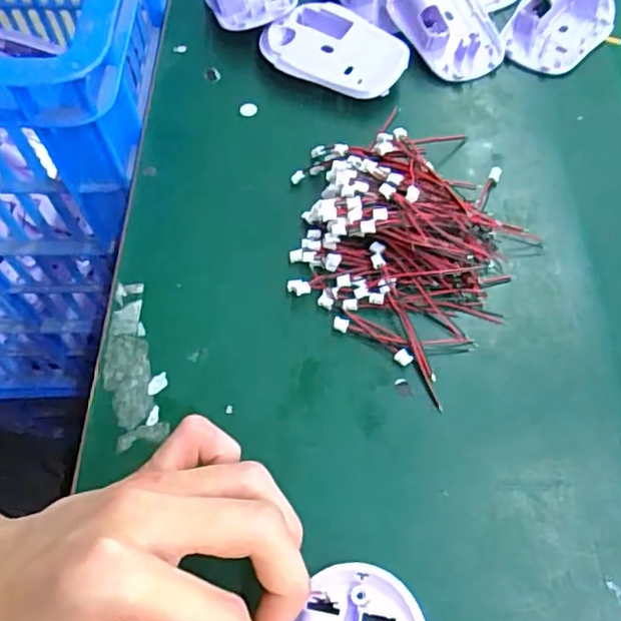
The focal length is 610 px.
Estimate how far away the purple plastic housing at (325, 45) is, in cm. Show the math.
Edge pixels: (267, 26), (402, 74)
Physical size ~ 9.3 cm
Size in pixels = sqrt((402 - 267)**2 + (74 - 26)**2) = 143 px
Depth = focal length * physical size / size in pixels = 610 * 9.3 / 143 = 39.7 cm
